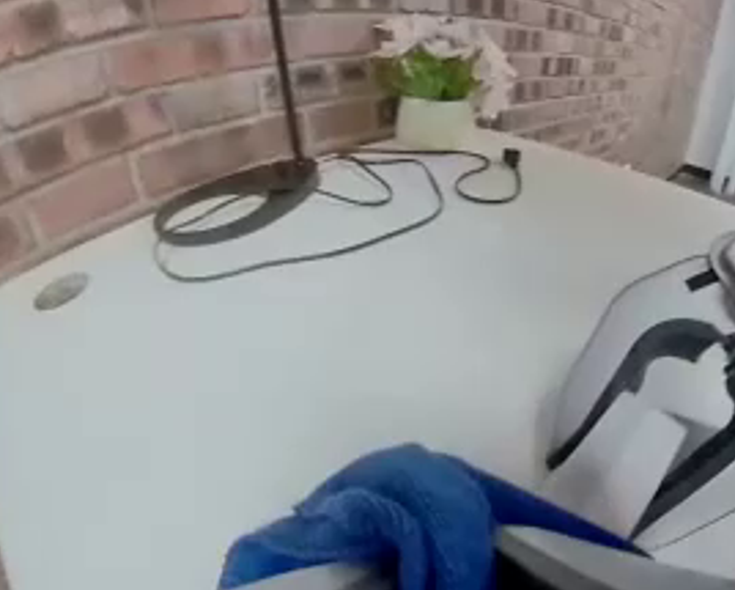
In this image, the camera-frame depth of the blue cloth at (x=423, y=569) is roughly 0.081 m.
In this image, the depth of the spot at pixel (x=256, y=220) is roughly 0.420 m.
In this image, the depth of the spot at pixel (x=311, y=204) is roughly 0.466 m.
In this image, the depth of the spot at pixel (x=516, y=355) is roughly 0.251 m.
